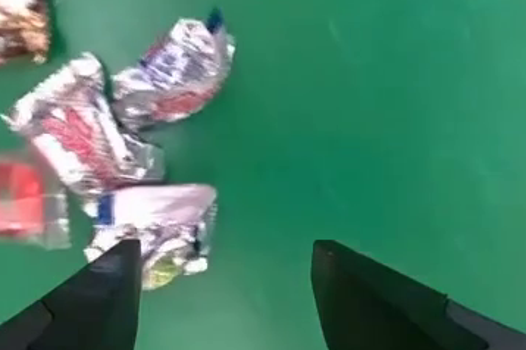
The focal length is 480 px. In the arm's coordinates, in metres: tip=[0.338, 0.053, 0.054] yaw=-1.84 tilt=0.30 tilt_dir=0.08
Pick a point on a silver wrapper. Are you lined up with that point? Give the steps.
Silver wrapper: at (163, 88)
Where the gripper would land: (242, 226)
Error right in the picture ≈ -0.024 m
Error up in the picture ≈ 0.045 m
Picture right, in the arm's axes = (cos(yaw), sin(yaw)) = (cos(-1.84), sin(-1.84)) = (-0.266, -0.964)
Picture up, in the arm's axes = (-sin(yaw), cos(yaw)) = (0.964, -0.266)
Move = error right × picture right + error up × picture up = -0.024 × (-0.266, -0.964) + 0.045 × (0.964, -0.266) = (0.050, 0.011) m
Target = tip + move = (0.338, 0.053) + (0.050, 0.011) = (0.388, 0.064) m
Distance to move = √(0.050² + 0.011²) = 0.051 m
Lined up (within 0.02 m)? 0.051 ≥ 0.02, so no
